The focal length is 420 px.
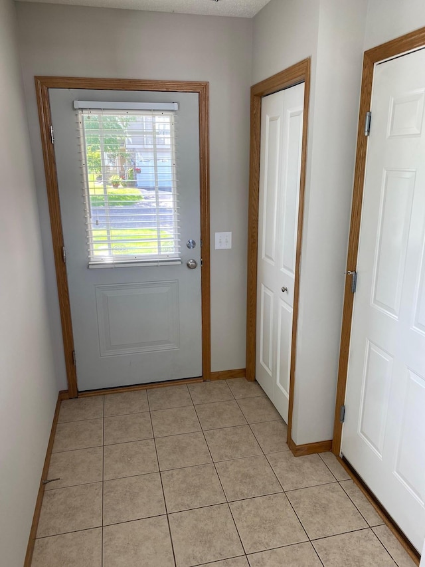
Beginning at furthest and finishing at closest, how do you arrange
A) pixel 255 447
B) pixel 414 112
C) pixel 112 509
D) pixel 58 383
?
pixel 58 383 > pixel 255 447 > pixel 112 509 > pixel 414 112

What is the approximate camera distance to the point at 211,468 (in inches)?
91.4

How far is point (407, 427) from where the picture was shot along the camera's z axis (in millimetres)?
1808

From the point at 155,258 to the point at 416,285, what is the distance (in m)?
1.74

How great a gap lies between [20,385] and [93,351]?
44.9 inches

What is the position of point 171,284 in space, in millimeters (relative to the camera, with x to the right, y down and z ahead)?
(-294, 5, 3016)

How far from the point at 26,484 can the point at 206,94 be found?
2.42 meters

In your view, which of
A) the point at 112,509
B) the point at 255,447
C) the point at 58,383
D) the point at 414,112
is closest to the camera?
the point at 414,112

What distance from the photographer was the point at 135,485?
2207mm

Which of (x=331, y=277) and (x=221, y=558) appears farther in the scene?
(x=331, y=277)

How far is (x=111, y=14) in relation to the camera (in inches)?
98.3

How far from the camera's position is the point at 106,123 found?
2.64 meters

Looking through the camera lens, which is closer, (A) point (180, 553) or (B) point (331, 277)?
(A) point (180, 553)

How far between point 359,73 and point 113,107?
1459 mm

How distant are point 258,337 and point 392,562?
161 centimetres

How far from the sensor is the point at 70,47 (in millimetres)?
2494

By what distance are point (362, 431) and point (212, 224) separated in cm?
162

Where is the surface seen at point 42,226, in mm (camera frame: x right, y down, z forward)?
(-1092, -367, 2699)

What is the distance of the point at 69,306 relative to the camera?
9.45 ft

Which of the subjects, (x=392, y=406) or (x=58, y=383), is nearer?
(x=392, y=406)

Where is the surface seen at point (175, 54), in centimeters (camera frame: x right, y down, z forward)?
(-23, -144, 264)

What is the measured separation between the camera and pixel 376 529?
6.30 ft

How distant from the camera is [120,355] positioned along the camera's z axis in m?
3.06
